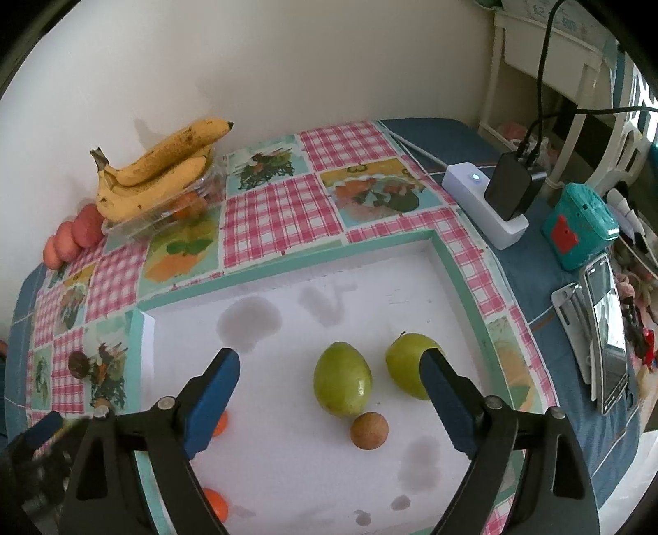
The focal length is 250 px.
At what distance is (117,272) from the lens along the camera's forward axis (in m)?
0.261

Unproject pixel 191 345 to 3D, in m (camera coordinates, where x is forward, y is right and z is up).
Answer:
(0.202, -0.125, -0.057)

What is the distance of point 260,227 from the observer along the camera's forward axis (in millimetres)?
258

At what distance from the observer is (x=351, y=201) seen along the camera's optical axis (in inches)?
10.41

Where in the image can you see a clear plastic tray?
[136,231]

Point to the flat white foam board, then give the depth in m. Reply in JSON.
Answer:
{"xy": [370, 288], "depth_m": 0.213}

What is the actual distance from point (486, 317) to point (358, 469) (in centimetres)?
16.5

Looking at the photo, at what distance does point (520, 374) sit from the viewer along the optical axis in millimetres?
163

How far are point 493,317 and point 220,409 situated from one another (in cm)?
22.2

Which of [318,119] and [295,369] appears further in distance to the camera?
[318,119]

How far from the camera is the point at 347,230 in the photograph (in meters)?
0.242

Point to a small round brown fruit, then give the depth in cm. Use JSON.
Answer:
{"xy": [369, 430], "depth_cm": 14.1}

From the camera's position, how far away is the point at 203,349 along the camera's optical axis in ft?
0.654

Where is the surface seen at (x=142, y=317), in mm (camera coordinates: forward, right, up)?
(201, -184, -34)

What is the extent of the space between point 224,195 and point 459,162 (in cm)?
34.0

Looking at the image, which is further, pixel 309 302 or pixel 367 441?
pixel 309 302

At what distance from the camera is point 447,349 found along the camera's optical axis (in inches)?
7.17

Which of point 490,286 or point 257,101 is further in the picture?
point 257,101

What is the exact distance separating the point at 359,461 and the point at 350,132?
0.421 meters

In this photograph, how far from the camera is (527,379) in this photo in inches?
6.28
